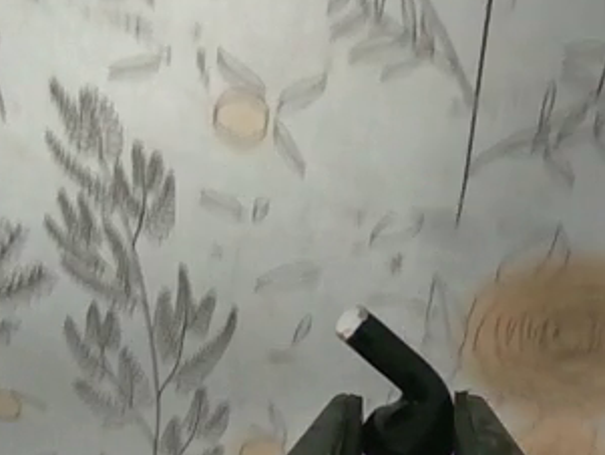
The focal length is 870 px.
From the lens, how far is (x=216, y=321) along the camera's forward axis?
17.8 cm

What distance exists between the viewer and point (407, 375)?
140mm

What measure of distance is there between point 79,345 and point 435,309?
7.6 cm

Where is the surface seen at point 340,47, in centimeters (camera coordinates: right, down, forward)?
(0.6, -2.8, 13.8)

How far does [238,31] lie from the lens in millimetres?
140

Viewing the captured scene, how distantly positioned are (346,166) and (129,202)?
4.1 centimetres

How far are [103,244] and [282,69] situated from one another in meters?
0.052

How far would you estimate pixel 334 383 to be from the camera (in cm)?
18.5

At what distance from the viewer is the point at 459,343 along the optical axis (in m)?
0.172

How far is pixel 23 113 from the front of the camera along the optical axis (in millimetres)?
155

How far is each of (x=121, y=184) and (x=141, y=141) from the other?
10 millimetres

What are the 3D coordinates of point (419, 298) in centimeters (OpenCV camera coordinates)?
(2.3, 1.4, 16.7)

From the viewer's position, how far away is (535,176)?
5.76 inches

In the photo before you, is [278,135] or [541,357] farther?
[541,357]

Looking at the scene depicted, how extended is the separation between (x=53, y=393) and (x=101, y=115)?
0.247 ft

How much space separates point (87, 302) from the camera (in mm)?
180

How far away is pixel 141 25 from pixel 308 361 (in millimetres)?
76

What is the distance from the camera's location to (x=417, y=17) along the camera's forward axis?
13.3 cm

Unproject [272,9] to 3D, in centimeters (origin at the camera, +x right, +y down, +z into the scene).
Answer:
(-0.4, -3.3, 13.6)
